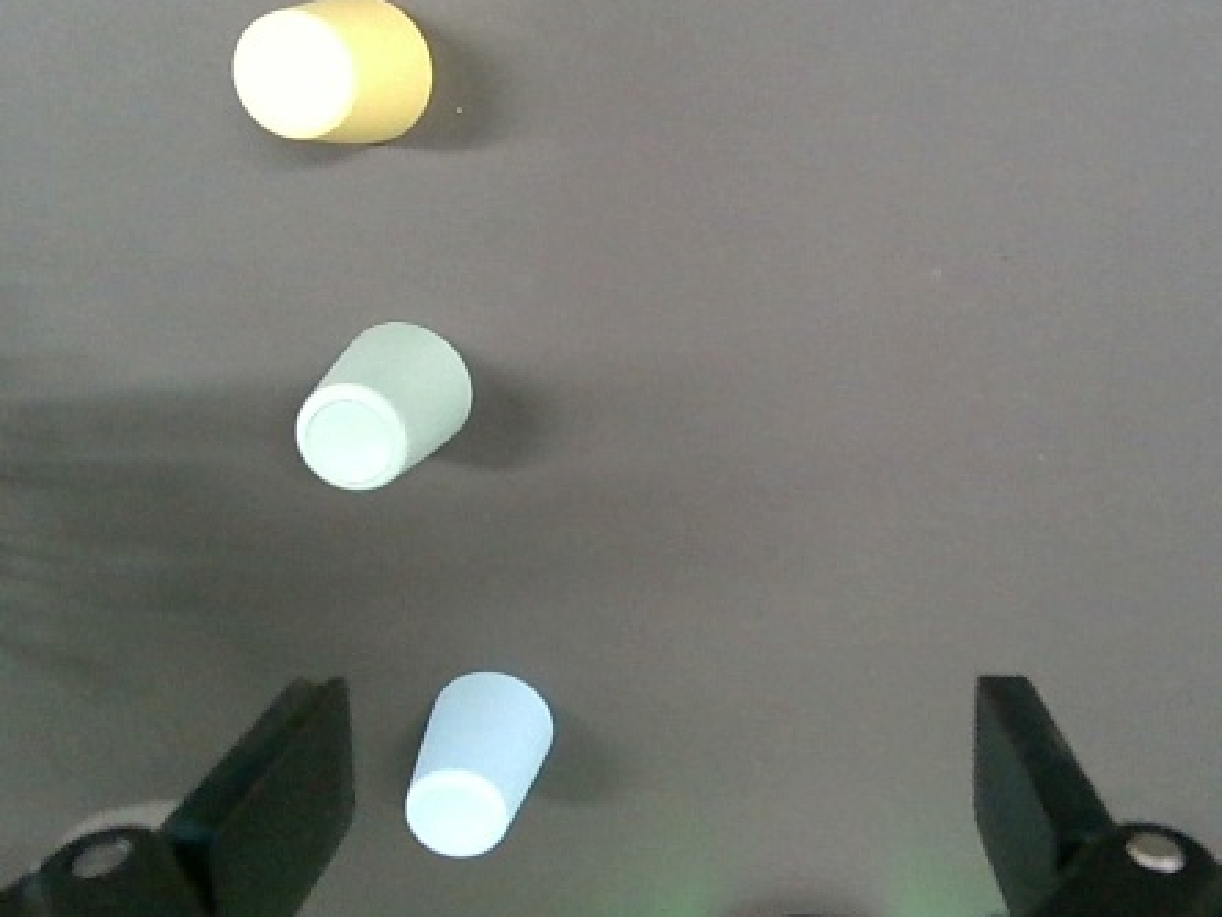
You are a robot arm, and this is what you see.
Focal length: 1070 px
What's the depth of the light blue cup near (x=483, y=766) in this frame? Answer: Looks like 58.1 centimeters.
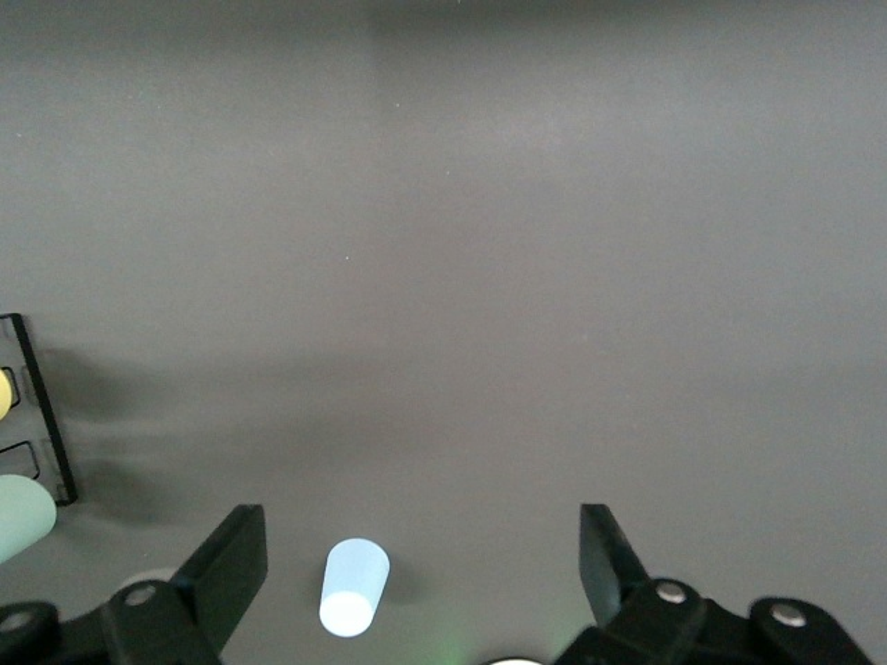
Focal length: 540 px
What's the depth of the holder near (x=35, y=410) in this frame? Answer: Looks like 59.5 centimeters.
